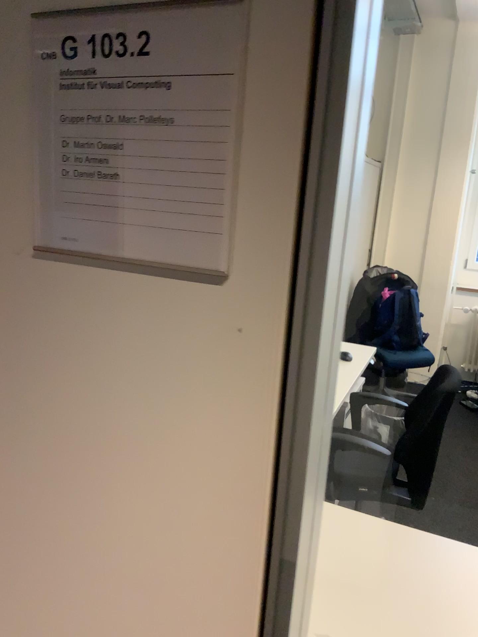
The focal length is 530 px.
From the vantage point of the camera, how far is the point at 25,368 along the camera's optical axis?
573 millimetres

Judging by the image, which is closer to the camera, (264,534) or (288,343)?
(288,343)

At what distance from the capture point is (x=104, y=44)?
0.49 meters

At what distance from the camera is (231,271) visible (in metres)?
0.45

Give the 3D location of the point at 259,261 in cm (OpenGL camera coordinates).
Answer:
(2, 4, -44)

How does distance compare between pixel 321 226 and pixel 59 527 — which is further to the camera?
pixel 59 527

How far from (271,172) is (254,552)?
0.34 m

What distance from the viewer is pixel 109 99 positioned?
49 centimetres

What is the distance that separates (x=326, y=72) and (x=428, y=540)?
50.7 inches

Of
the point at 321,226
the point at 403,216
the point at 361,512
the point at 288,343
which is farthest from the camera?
the point at 403,216

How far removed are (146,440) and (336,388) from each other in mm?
599

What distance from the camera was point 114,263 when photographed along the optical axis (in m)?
0.50

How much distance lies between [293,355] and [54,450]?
0.30 meters

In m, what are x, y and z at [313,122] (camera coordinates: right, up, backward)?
(0.06, 0.14, -0.41)

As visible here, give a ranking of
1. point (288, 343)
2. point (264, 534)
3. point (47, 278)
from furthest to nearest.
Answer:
point (47, 278)
point (264, 534)
point (288, 343)

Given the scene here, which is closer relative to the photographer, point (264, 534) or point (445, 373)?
point (264, 534)

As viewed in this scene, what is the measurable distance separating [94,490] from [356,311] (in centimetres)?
152

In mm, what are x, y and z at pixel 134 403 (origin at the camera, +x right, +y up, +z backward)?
(-100, -89, -515)

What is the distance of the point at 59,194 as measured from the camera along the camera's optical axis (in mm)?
513

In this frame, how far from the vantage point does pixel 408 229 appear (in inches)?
178

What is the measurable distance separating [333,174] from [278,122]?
0.06 m

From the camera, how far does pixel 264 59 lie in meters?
0.41

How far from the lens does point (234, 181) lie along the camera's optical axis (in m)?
0.44
